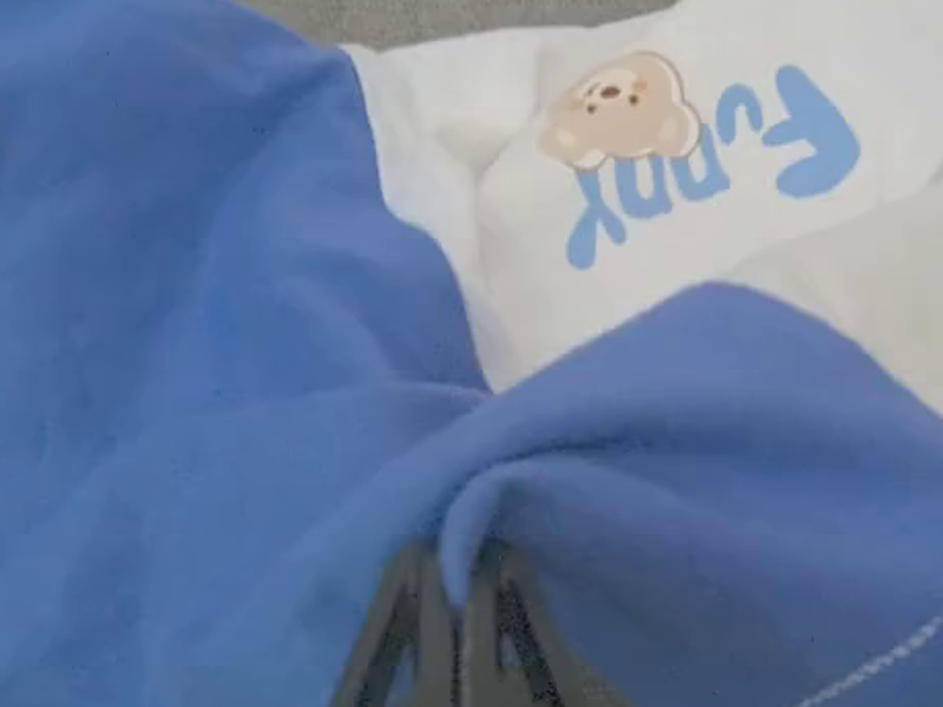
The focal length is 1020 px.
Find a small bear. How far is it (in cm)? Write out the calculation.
Position in the image: (619, 109)
Edges: (548, 121), (684, 99)
Size in the image = sqrt((684 - 548)**2 + (121 - 99)**2) = 138 px
Actual size ~ 2.5 cm
Distance = focal length * actual size / size in the image = 1020 * 2.5 / 138 = 18.5 cm
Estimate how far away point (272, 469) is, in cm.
14.2
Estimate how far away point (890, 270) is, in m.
0.174
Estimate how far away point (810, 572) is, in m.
0.114
